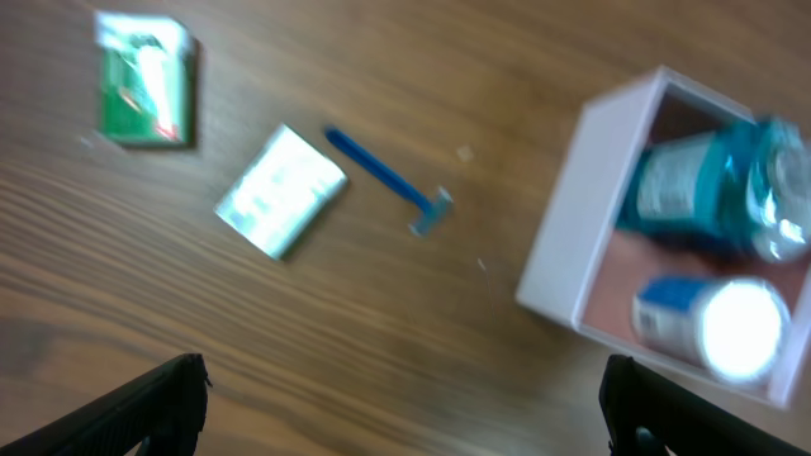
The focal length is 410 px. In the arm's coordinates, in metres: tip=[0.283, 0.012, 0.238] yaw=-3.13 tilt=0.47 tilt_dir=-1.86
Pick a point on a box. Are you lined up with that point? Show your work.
Box: at (592, 264)
Going straight down, the gripper lands at: (359, 266)
Gap right in the image ~ 0.153 m
Gap up in the image ~ 0.009 m
Image right, in the arm's axes = (cos(yaw), sin(yaw)) = (cos(-3.13), sin(-3.13)) = (-1.000, -0.012)
Image up, in the arm's axes = (-sin(yaw), cos(yaw)) = (0.012, -1.000)
Move = gap right * image right + gap up * image up = 0.153 * (-1.000, -0.012) + 0.009 * (0.012, -1.000) = (-0.153, -0.011) m
New position = tip + move = (0.283, 0.012) + (-0.153, -0.011) = (0.130, 0.001) m
Distance to move = sqrt((-0.153)**2 + (-0.011)**2) = 0.153 m
Lined up (within 0.02 m)? 0.153 >= 0.02, so no
